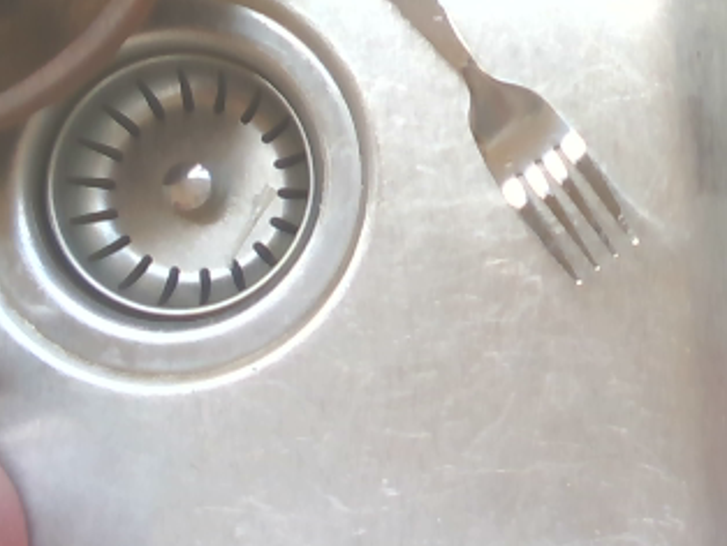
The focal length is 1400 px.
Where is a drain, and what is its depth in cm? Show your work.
Position in the image: (181, 160)
Edges: (49, 185), (316, 185)
Size in the image = 316 - 49 = 267 px
Real size ≈ 7.7 cm
Distance = focal length · real size / size in the image = 1400 · 7.7 / 267 = 40.4 cm
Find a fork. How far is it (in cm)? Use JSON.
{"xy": [531, 149], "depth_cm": 41.0}
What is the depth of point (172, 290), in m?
0.410
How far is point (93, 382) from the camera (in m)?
0.406
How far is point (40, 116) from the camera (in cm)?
40.5
